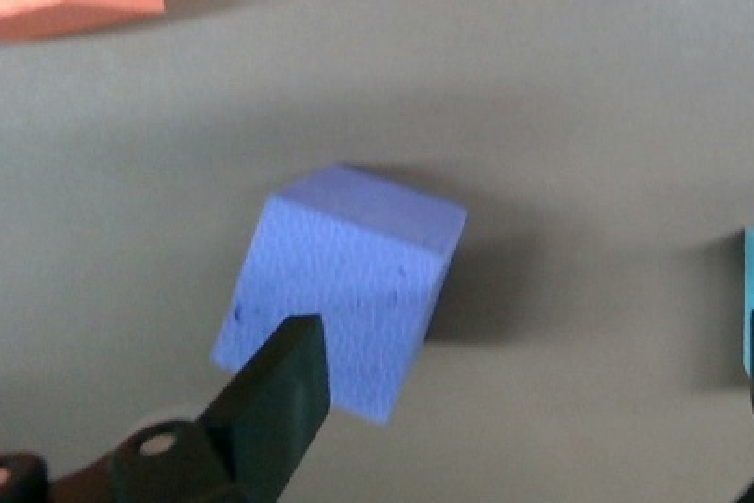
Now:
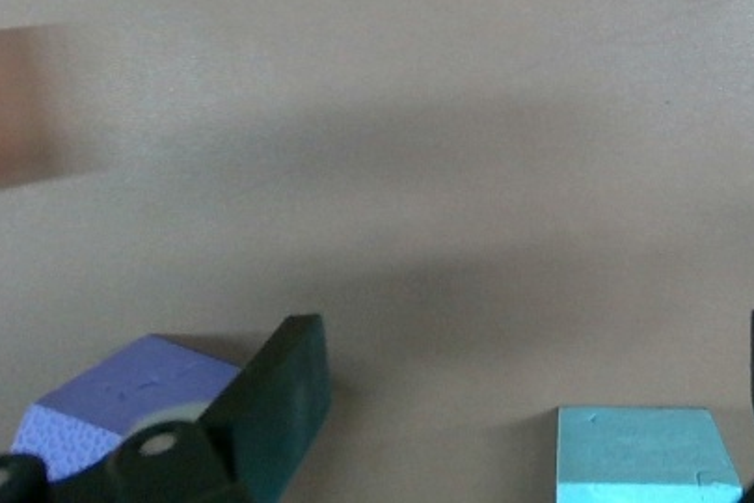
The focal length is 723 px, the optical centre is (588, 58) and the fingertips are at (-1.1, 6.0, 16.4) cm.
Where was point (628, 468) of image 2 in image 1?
out of view
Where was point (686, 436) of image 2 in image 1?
out of view
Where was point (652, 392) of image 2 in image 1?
out of view
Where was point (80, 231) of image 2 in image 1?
[264, 63]
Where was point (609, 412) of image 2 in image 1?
out of view
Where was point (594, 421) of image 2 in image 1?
out of view
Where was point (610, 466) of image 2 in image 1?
out of view
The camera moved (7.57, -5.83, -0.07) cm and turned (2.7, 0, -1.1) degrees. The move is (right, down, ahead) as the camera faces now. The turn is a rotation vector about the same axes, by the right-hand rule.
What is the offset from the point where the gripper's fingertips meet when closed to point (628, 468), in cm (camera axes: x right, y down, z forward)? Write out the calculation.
In image 1: out of view, so can't triangulate
Depth ≈ 25.0 cm
Right of the camera = (x − centre x) × depth ÷ focal length = (628 − 588) × 25.0 ÷ 723 = 1.4 cm
Down from the camera = (y − centre y) × depth ÷ focal length = (468 − 58) × 25.0 ÷ 723 = 14.2 cm
From the fingertips = (right, down, depth) − fingertips = (1.4, 14.2, 25.0) − (-1.1, 6.0, 16.4) = (2.5, 8.2, 8.6) cm
If I closed now, would that point be between the fingertips? no
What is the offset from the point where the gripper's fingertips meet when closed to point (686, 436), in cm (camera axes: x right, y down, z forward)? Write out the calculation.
In image 1: out of view, so can't triangulate
Depth ≈ 27.4 cm
Right of the camera ≈ 3.7 cm
Down from the camera ≈ 14.5 cm
From the fingertips = (right, down, depth) − fingertips = (3.7, 14.5, 27.4) − (-1.1, 6.0, 16.4) = (4.8, 8.5, 11.0) cm
If I closed now, would that point be between the fingertips? no
